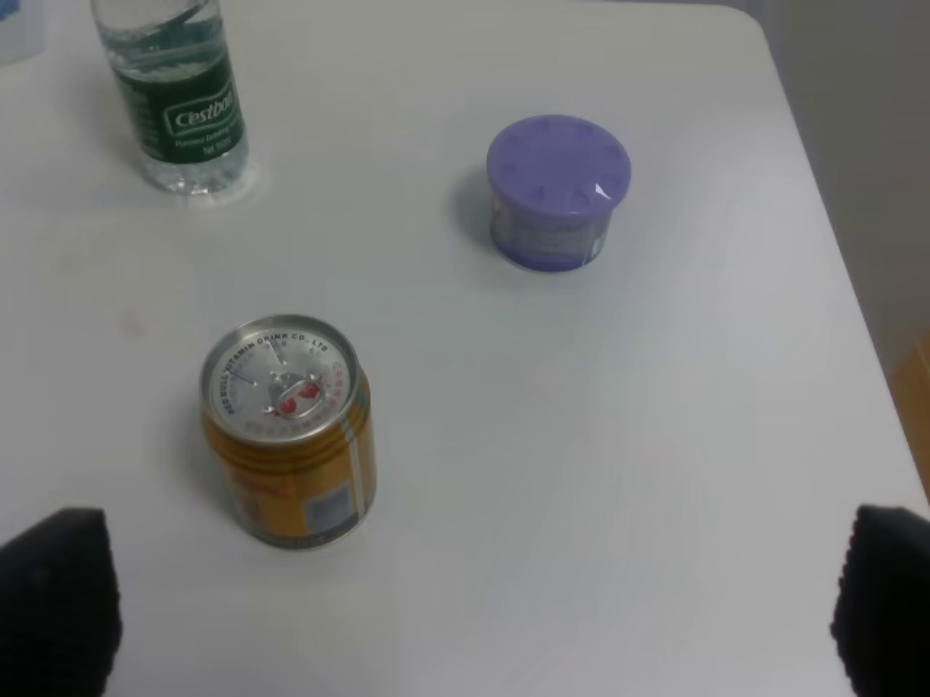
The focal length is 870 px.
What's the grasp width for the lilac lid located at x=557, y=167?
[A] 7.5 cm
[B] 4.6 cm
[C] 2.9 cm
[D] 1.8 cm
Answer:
A
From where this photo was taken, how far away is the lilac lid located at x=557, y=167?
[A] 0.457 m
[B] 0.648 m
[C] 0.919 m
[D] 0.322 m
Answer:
A
